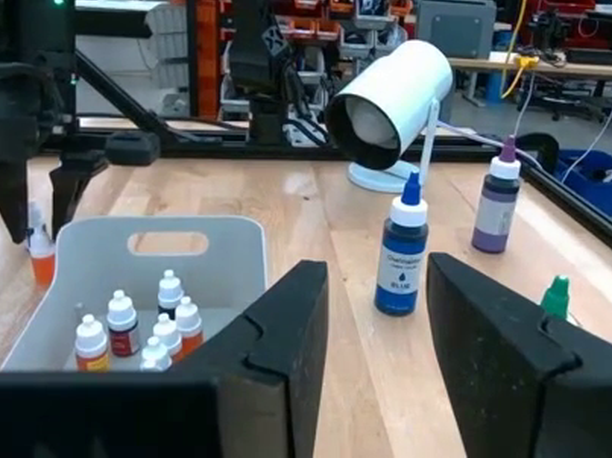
Quick check: width of the white lamp? [inches] Digits only.
Answer: 4.8
Quick check: width of the bottle @ (407, 229)? [inches] Digits only.
Answer: 1.2
How far does the white lamp extend at its longest? [inches] Digits only.
Answer: 7.1
closer to camera: the white lamp or the bottle @ (407, 229)?
Answer: bottle
